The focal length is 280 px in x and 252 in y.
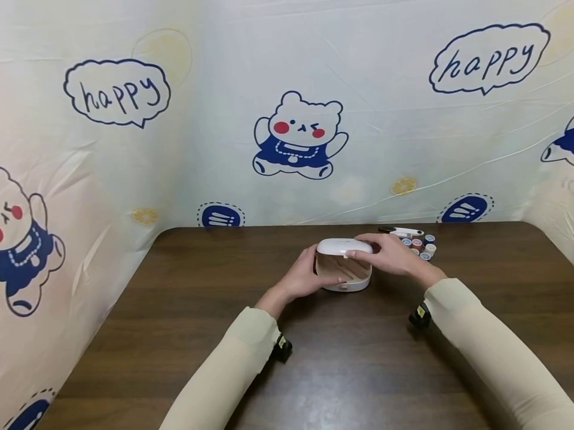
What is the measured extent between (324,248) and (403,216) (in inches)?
11.32

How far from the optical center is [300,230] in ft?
2.59

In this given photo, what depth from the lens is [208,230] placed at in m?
0.82

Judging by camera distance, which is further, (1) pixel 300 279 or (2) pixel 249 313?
(1) pixel 300 279

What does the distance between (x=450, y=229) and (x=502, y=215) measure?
0.452ft

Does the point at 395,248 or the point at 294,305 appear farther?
the point at 294,305

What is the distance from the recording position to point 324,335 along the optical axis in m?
0.52

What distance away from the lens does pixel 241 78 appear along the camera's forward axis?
0.50 metres

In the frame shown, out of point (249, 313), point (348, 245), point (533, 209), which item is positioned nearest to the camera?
point (249, 313)

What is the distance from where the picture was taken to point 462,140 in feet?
1.77

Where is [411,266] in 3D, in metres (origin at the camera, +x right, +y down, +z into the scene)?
(0.221, 0.101, 0.477)

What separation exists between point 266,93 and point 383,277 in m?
0.48

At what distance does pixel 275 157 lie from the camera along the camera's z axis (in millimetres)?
608

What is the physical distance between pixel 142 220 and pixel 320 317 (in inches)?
18.81

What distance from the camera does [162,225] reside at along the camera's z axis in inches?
31.08

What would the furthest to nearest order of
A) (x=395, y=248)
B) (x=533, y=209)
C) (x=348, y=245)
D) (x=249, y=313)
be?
(x=533, y=209) > (x=348, y=245) > (x=395, y=248) > (x=249, y=313)

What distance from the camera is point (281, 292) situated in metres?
0.48

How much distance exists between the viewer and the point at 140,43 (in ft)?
1.39

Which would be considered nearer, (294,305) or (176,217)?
(294,305)

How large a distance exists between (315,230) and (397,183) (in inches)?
10.82

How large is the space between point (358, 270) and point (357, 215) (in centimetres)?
20.4

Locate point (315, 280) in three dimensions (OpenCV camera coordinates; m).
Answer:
(0.054, 0.137, 0.521)

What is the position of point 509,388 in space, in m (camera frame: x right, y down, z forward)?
(0.280, 0.245, 0.325)
